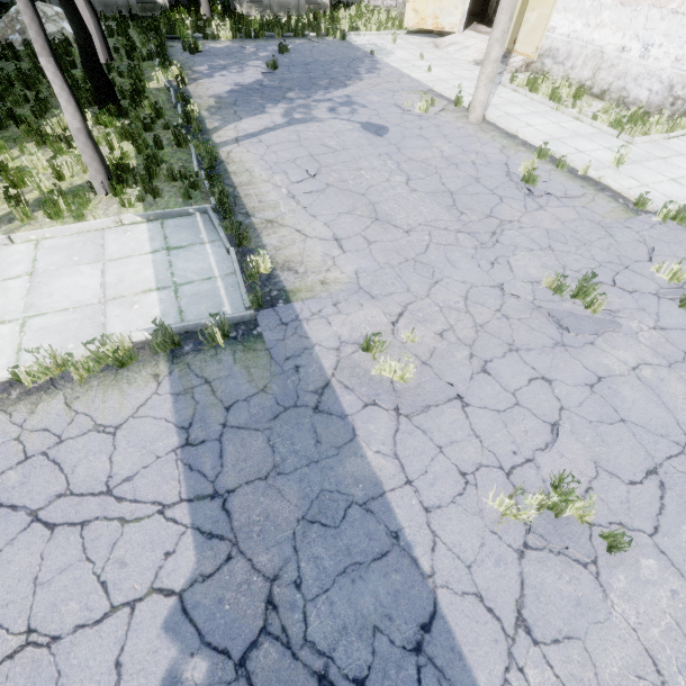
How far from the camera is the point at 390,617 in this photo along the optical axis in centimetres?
308

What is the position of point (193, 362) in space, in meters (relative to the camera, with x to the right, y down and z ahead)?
(-1.94, 0.26, 4.69)

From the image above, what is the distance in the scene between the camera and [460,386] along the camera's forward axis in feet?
15.1

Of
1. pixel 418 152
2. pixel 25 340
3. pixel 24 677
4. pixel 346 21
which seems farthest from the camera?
pixel 346 21

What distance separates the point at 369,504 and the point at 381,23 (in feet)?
86.8

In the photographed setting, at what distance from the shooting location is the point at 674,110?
1155 cm

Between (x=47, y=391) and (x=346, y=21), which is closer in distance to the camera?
(x=47, y=391)

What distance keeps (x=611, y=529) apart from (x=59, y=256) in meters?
8.37

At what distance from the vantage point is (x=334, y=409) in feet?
14.3

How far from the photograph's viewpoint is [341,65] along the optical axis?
47.9ft

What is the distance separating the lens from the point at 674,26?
10996 millimetres

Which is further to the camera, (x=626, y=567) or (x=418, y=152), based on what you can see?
(x=418, y=152)

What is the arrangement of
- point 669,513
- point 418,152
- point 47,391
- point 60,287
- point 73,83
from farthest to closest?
point 73,83 > point 418,152 > point 60,287 > point 47,391 > point 669,513

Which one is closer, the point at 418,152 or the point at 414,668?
the point at 414,668

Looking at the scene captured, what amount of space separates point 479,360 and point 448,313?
3.09ft

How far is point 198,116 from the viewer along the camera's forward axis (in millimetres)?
10218

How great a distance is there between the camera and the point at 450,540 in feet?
11.5

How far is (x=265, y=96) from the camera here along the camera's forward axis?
1166cm

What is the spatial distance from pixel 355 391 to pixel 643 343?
443 cm

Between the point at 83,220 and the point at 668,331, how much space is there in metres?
10.0

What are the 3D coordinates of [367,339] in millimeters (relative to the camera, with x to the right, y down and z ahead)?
(314, -51, 4676)

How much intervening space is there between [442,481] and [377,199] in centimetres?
596

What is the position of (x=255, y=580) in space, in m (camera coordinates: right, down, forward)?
(-0.77, 2.11, 3.20)
